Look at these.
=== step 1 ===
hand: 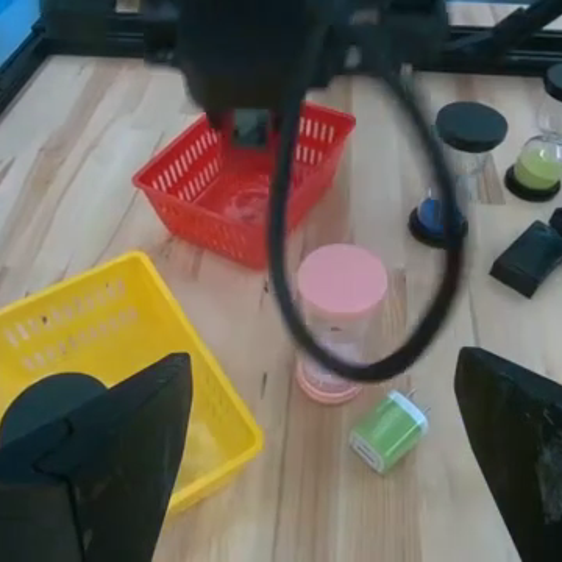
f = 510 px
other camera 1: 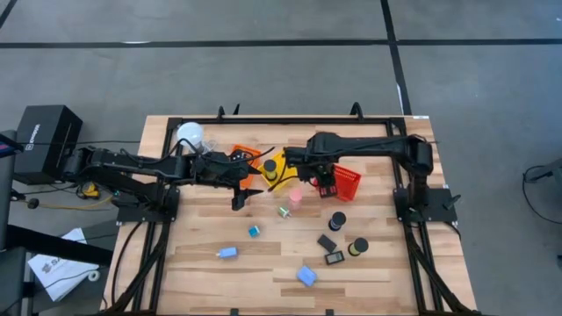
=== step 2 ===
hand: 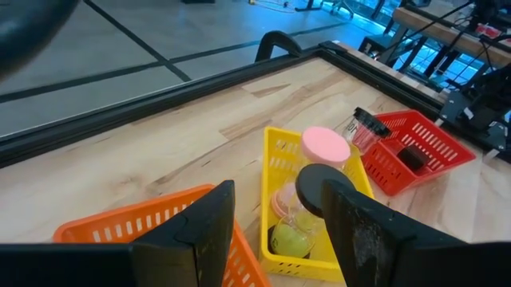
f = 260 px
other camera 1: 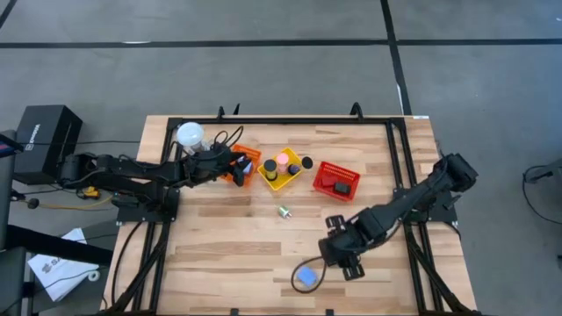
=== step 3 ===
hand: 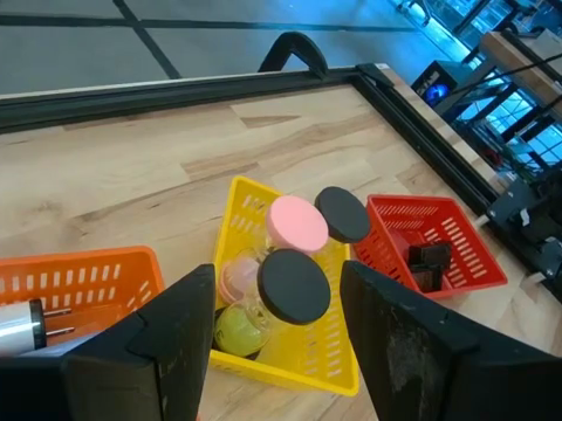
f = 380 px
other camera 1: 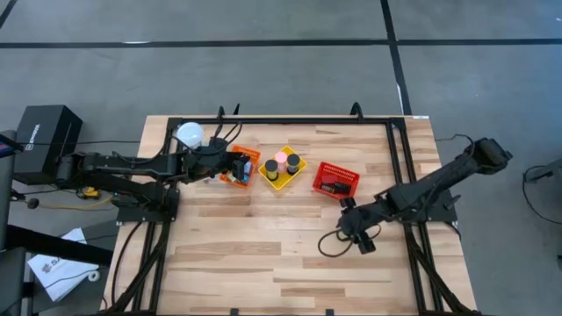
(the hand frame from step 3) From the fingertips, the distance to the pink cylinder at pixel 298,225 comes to 14.0 centimetres.
